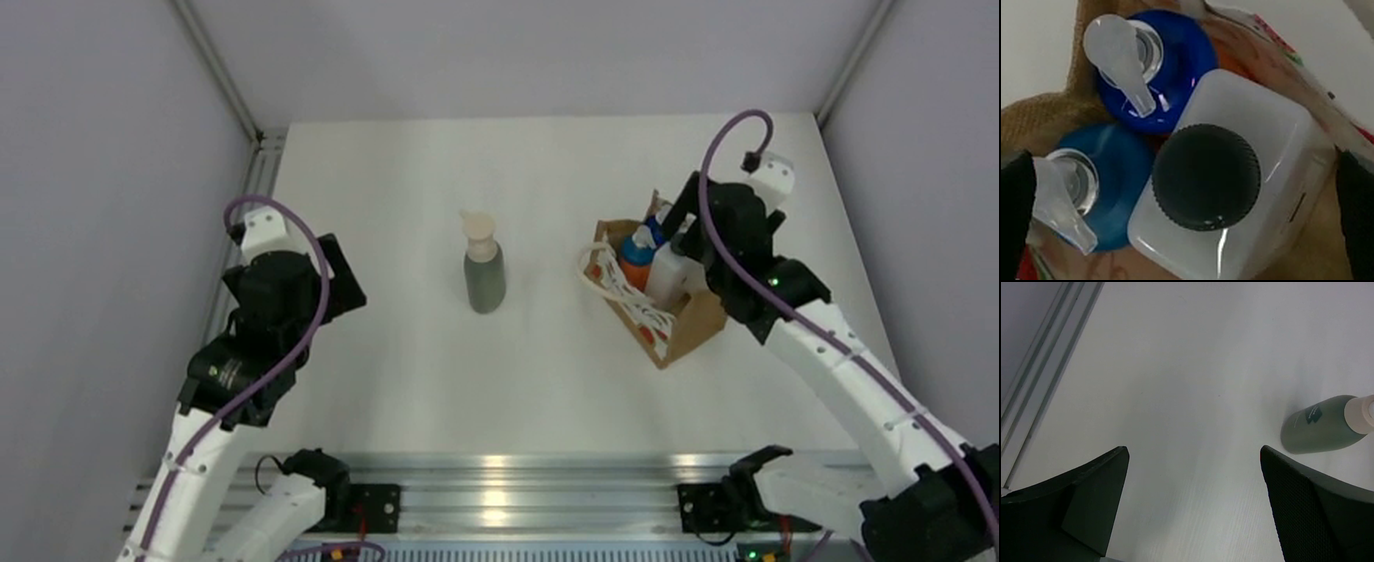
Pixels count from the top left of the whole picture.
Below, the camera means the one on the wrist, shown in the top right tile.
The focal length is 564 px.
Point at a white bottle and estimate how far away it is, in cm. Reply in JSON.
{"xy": [1233, 177], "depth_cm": 18.0}
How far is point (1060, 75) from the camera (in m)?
0.415
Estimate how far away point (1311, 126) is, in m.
0.201
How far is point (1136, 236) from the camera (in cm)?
20.7
